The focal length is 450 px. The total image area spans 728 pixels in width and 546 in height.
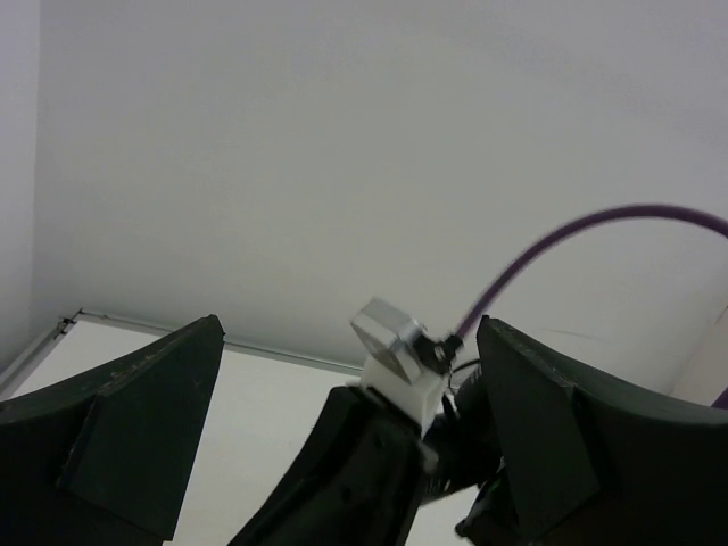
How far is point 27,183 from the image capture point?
644 millimetres

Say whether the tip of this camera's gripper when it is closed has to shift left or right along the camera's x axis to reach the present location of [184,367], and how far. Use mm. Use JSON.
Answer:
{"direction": "left", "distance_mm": 43}

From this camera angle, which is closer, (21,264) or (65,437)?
(65,437)

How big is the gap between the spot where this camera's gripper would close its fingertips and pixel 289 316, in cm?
68.3

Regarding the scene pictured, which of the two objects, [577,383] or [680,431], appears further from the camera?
[577,383]

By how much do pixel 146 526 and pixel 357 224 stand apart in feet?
2.206

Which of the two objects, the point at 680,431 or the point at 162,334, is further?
the point at 162,334

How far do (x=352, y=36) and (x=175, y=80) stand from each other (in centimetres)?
25.8

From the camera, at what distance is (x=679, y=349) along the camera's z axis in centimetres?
96.4

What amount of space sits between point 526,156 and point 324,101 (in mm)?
339

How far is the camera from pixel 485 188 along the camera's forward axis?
752mm

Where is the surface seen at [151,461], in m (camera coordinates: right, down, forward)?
(-0.050, 0.043, 0.102)

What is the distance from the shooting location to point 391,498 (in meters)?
0.235

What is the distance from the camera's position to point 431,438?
25.6 cm

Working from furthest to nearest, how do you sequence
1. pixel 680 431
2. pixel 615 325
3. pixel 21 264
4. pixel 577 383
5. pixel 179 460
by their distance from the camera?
pixel 615 325, pixel 21 264, pixel 179 460, pixel 577 383, pixel 680 431

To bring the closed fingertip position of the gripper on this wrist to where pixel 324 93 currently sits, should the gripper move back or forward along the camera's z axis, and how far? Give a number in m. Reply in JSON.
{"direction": "forward", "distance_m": 0.509}

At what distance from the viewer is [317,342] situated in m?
0.846

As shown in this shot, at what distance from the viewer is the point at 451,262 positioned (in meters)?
0.807

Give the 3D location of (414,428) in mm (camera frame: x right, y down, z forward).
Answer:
(25, 84, 241)

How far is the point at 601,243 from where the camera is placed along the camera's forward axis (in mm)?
828

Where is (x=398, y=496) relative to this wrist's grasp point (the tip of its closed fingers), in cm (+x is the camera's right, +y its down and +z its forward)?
(2.3, 10.0, 8.6)

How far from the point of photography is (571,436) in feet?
0.269

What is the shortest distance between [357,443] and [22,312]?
29.10 inches

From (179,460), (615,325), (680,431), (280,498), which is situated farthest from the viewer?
(615,325)

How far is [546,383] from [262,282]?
724mm

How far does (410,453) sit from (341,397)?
50 mm

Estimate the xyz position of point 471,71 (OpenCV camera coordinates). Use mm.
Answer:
(155, -304, 665)
